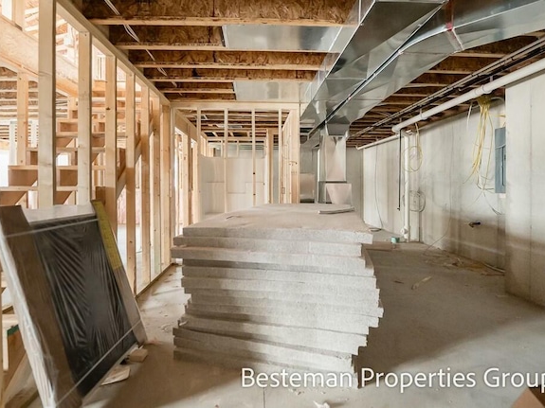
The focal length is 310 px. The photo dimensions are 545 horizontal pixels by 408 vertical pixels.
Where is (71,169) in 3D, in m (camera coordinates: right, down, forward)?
(-1.69, -0.29, 2.54)

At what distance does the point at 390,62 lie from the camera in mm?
2336

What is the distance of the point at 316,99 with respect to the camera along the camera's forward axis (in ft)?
11.1

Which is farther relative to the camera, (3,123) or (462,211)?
(3,123)

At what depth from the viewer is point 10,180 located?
2.42 m

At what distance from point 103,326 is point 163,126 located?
3.08 metres

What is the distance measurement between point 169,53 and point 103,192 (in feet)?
4.91

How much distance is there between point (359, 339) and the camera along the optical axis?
172 centimetres

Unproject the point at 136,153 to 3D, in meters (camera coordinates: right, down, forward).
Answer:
(-1.42, -0.53, 3.17)

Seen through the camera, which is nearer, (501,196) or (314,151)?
(501,196)

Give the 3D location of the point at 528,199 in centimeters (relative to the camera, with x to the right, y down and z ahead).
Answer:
(254, -5, 307)

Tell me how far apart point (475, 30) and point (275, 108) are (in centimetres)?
284

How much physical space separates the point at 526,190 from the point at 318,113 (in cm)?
234

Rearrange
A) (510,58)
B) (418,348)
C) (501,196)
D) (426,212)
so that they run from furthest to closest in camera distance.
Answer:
(426,212), (501,196), (510,58), (418,348)

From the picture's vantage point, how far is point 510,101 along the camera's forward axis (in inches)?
128

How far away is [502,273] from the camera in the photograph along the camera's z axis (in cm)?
406

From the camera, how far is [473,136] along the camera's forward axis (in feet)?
15.1

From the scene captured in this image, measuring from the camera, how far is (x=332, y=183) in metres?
4.69

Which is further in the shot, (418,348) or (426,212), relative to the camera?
(426,212)

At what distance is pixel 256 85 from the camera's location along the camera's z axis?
374 centimetres

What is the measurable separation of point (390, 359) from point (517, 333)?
3.89ft

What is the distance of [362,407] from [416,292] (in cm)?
202

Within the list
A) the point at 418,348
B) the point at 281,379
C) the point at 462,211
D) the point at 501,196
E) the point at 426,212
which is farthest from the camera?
the point at 426,212
